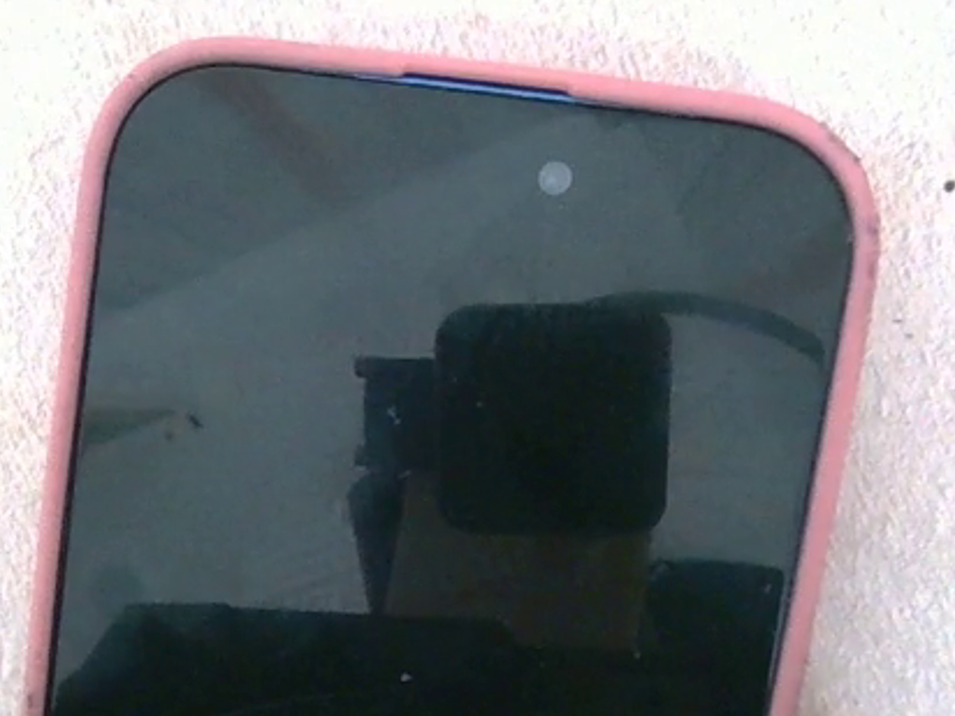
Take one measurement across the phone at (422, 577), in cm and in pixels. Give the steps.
Real size ~ 7.3 cm
Edge pixels: (42, 535), (809, 620)
Size in the image = sqrt((809 - 42)**2 + (620 - 535)**2) = 772 px
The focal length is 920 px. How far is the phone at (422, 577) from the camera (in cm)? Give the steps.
Distance from the camera = focal length * real size / size in the image = 920 * 7.3 / 772 = 8.7 cm
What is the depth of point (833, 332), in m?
0.08
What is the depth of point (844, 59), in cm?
9.1
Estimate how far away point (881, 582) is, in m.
0.10
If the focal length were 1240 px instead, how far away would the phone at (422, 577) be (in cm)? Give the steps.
Distance from the camera = focal length * real size / size in the image = 1240 * 7.3 / 772 = 11.7 cm
